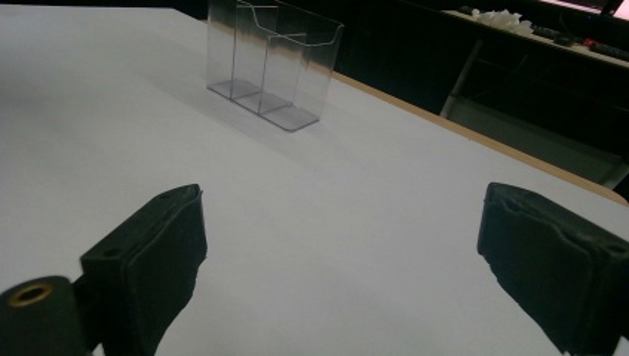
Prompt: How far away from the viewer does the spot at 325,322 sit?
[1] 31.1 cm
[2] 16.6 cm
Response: 2

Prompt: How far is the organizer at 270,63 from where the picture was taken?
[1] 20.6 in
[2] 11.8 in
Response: 2

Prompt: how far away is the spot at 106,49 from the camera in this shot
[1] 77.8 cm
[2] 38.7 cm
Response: 2

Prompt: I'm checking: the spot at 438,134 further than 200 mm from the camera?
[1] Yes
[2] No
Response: 1

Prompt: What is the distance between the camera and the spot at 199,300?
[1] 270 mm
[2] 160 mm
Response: 2

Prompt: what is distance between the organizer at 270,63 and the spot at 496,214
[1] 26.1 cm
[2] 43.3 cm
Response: 1

